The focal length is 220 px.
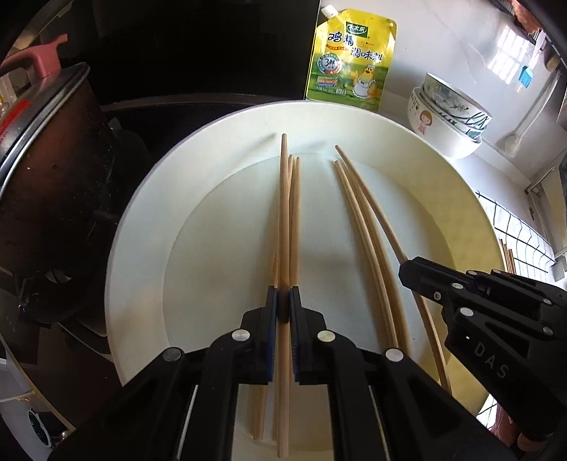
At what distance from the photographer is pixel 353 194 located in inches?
7.46

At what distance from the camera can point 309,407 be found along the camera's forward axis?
115 millimetres

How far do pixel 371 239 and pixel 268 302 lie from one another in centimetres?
10.9

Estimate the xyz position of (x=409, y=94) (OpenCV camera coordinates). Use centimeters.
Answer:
(22.0, -24.1, 28.9)

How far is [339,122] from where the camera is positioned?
18.3 centimetres

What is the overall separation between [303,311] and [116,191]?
178 millimetres

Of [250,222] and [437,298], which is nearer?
[437,298]

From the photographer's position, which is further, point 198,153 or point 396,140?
point 396,140

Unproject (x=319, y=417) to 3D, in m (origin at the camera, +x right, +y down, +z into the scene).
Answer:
(0.026, 0.130, 0.112)

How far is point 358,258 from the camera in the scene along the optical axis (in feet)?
0.550

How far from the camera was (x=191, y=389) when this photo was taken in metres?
0.060

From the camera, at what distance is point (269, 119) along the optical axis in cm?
17.0

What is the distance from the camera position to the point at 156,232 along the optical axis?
0.447 feet

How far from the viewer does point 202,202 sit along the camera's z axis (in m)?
0.178

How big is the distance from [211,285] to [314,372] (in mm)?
105

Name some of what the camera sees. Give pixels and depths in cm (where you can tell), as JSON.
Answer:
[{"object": "metal lid", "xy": [31, 107]}, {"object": "large cream plate", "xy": [145, 226], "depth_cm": 12.3}, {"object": "chopstick", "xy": [283, 211], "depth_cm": 17.4}]

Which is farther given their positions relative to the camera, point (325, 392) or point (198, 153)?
point (198, 153)

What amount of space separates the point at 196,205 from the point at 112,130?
15.9 cm
